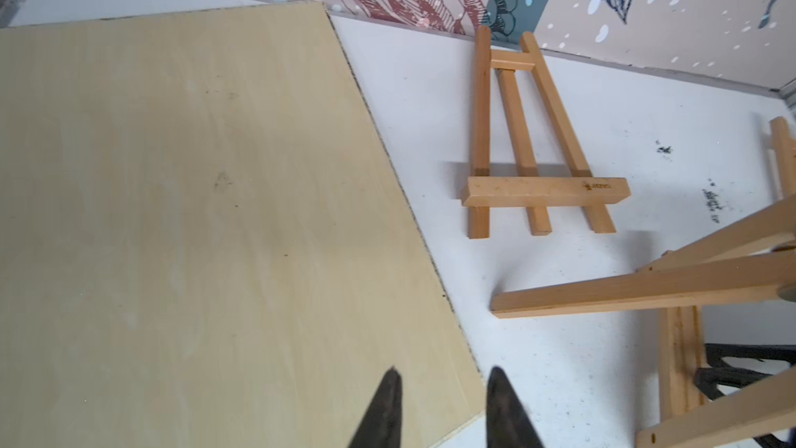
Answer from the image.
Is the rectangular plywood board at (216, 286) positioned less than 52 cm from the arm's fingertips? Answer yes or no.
yes
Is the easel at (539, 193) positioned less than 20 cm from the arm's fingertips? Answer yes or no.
no
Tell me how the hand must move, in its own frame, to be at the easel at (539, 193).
10.1 cm to the right, 8.2 cm down and 25.7 cm forward
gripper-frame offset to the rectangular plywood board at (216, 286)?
17.7 cm to the left, 10.3 cm down and 15.1 cm forward
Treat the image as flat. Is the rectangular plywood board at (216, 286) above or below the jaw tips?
above
